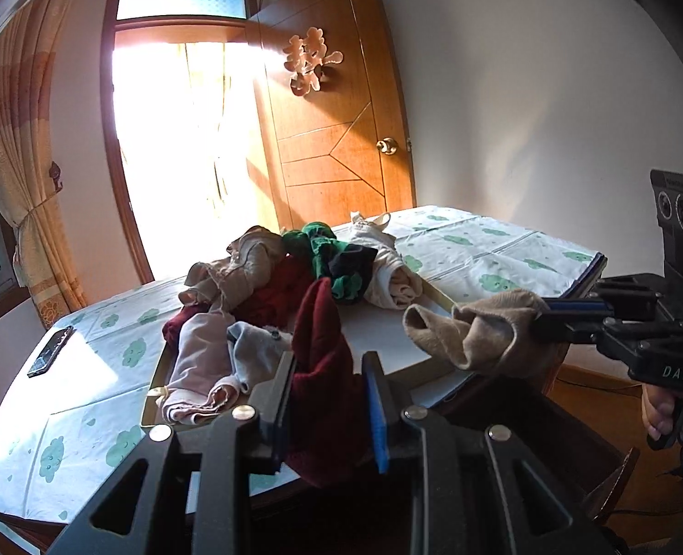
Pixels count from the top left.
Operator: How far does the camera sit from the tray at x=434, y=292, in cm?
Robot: 30 cm.
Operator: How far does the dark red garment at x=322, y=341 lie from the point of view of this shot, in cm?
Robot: 10 cm.
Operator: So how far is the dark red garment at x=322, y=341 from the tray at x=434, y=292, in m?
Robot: 0.23 m.
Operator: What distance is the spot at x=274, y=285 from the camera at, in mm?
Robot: 312 mm.
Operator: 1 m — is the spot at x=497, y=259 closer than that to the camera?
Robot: Yes.
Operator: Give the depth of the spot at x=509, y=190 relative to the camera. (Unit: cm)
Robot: 84 cm.
